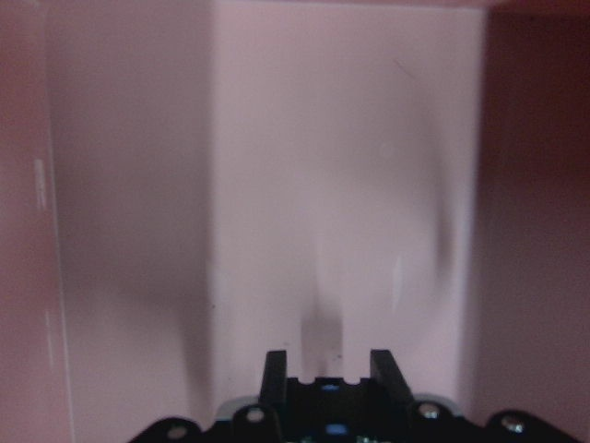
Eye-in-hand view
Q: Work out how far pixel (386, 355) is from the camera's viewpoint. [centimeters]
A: Around 15.1 cm.
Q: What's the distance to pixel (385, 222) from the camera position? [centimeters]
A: That's 16.6 cm.
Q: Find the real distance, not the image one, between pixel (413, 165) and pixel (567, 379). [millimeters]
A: About 114 mm.
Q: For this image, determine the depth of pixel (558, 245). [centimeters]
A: 17.0 cm from the camera.
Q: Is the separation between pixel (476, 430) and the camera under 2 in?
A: no
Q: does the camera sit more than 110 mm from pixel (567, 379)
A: yes
